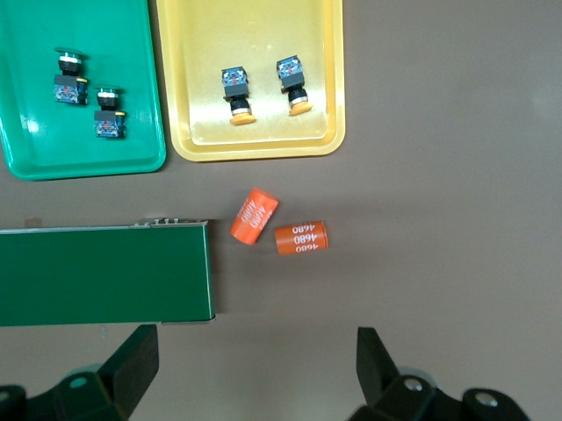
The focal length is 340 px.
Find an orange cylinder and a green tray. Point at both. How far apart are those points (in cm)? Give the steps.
Orange cylinder: pixel (256, 210), depth ~ 53.2 cm
Green tray: pixel (49, 139), depth ~ 54.6 cm
Gap in the image plane ~ 35.7 cm
Depth gap = 54.6 - 53.2 = 1.4 cm
Distance = sqrt(gap in the image plane**2 + depth gap**2) = sqrt(35.7**2 + 1.4**2) = 35.7 cm
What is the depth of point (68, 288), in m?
0.514
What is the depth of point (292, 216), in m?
0.565
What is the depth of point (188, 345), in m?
0.606
